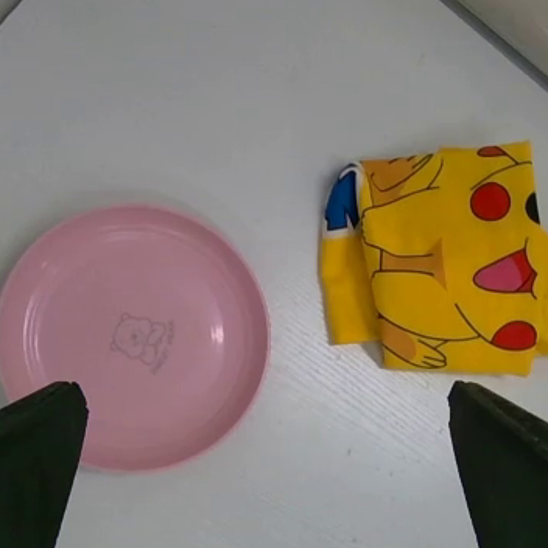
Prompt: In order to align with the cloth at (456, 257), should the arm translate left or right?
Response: right

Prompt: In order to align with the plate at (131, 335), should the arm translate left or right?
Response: left

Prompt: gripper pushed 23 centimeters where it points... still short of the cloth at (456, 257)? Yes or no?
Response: yes

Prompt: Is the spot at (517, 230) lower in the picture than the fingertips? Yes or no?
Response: no

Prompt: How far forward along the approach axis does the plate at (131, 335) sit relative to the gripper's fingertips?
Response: 0.210 meters

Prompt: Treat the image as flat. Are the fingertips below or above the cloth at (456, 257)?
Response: below

